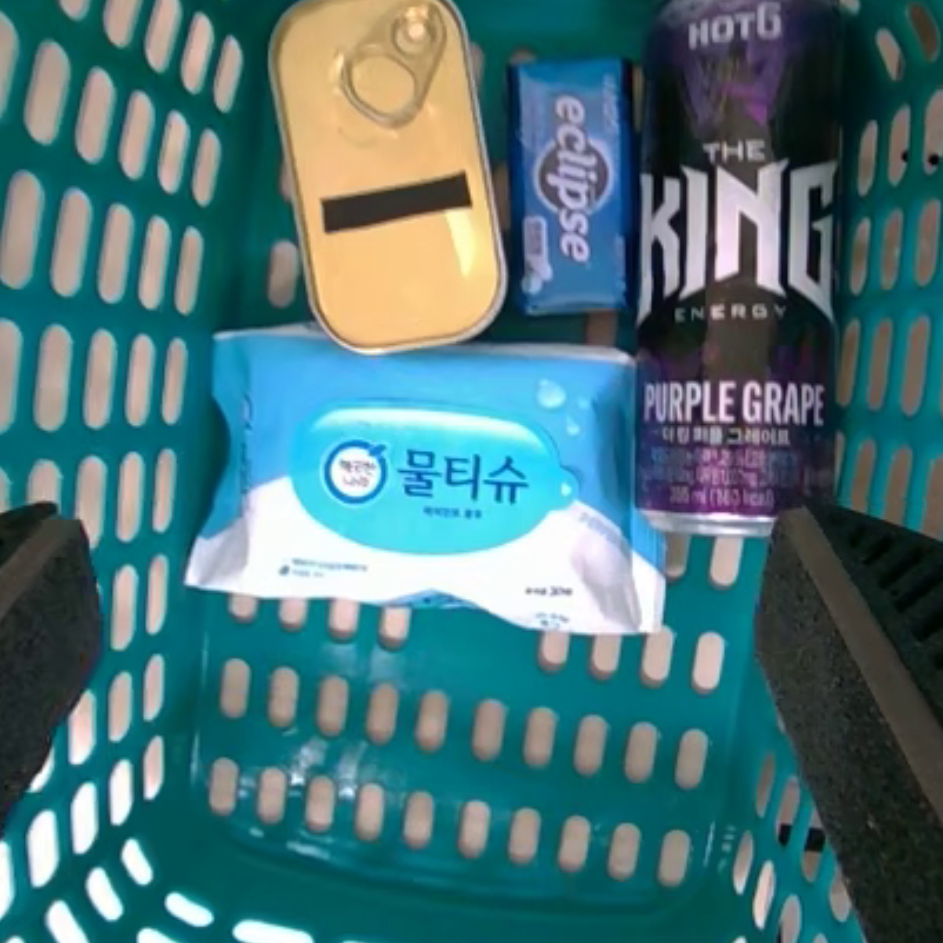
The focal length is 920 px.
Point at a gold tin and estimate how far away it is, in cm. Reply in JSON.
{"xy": [370, 64], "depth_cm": 25.8}
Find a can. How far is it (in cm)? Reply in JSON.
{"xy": [737, 335], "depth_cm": 24.5}
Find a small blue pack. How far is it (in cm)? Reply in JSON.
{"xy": [570, 104], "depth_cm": 28.1}
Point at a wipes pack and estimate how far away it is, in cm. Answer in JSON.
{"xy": [464, 473], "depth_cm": 27.0}
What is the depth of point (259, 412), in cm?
27.5
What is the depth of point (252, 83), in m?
0.294
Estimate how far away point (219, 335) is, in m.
0.293
